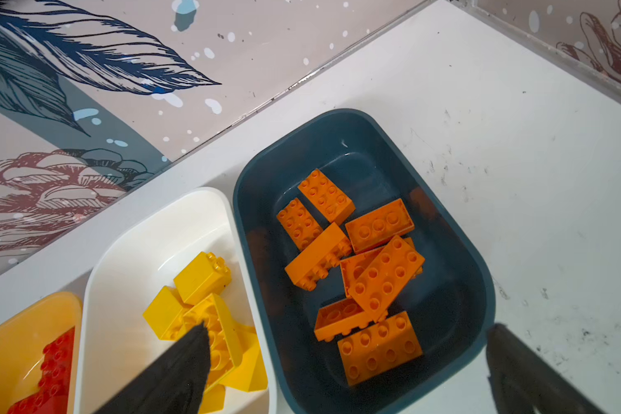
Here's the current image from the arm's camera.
**Question:** need to line the fingers up with the white tray at (194, 226), which way, left or right?
**Answer:** The white tray at (194, 226)? left.

**Question:** Please tell me how far I should go up or down in the gripper frame to center on the orange brick at (383, 346).
**Answer:** 12.4 cm down relative to the gripper axis.

**Question:** What about the dark teal tray at (342, 144), within 10 cm of the jaw tips? (Y/N)
**Answer:** N

**Question:** how far left or right do the fingers have to go to be in line with the orange brick at (383, 346)
**Answer:** About 2.8 cm right, I think.

**Question:** Say the depth of the orange brick at (383, 346).
**Answer:** The camera is 22.3 cm from the orange brick at (383, 346).

